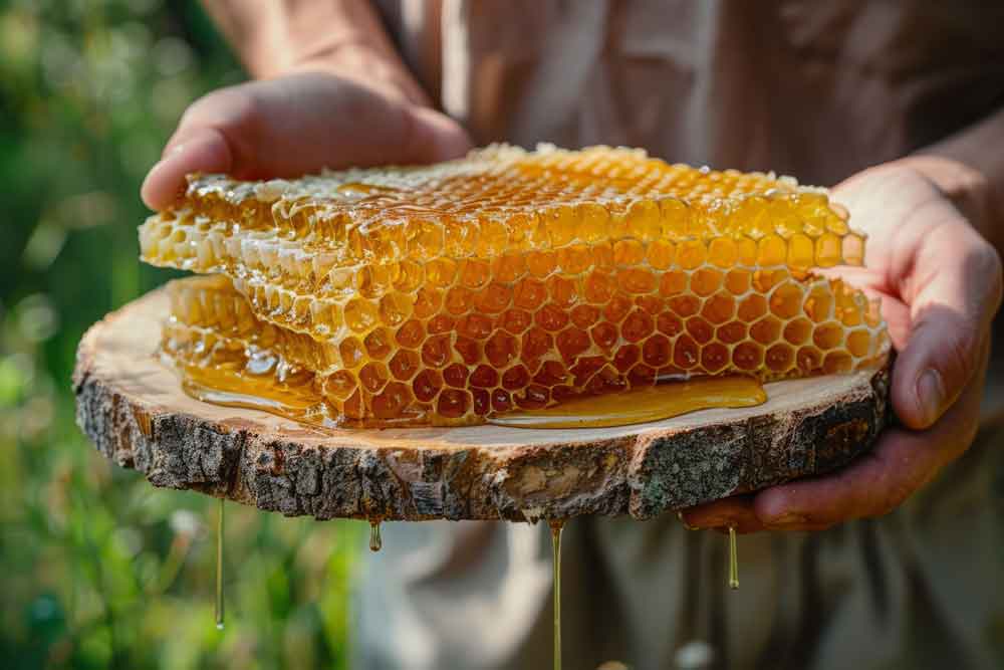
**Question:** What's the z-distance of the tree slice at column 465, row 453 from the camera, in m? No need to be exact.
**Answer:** Roughly 0.55 meters.

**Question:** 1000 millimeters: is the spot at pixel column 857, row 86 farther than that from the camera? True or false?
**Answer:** False.

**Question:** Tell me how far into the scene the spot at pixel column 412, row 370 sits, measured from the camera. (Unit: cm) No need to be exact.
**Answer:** Roughly 59 centimeters.

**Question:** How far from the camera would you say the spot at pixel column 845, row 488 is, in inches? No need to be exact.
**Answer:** Roughly 23 inches.

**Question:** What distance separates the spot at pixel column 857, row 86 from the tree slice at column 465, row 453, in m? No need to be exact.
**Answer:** Roughly 0.34 meters.

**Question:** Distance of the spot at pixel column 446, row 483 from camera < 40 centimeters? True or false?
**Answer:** False.

